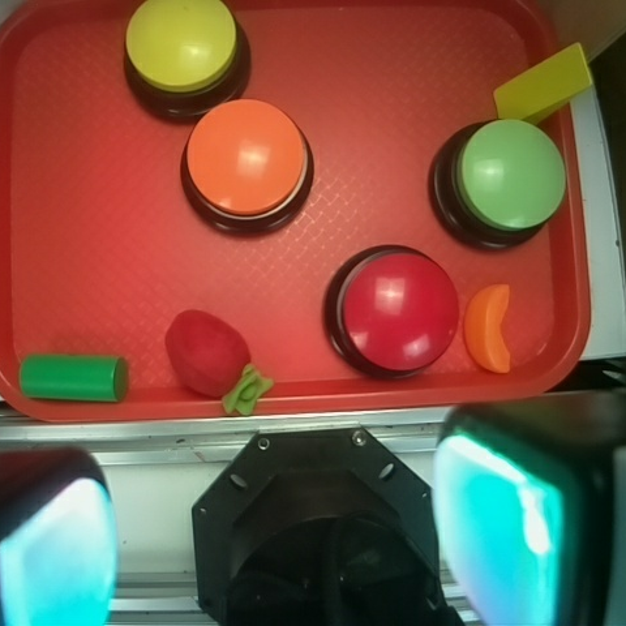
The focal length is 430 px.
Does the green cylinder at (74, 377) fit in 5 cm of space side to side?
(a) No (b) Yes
(b) Yes
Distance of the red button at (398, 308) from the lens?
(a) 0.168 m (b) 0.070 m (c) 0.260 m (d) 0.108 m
(c) 0.260 m
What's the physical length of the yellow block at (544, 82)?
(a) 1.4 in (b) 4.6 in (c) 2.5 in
(c) 2.5 in
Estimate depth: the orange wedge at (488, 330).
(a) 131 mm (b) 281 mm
(b) 281 mm
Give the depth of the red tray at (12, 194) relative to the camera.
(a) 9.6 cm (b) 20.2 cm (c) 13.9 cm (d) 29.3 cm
(d) 29.3 cm
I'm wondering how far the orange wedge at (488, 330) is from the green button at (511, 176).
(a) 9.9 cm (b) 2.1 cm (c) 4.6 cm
(a) 9.9 cm
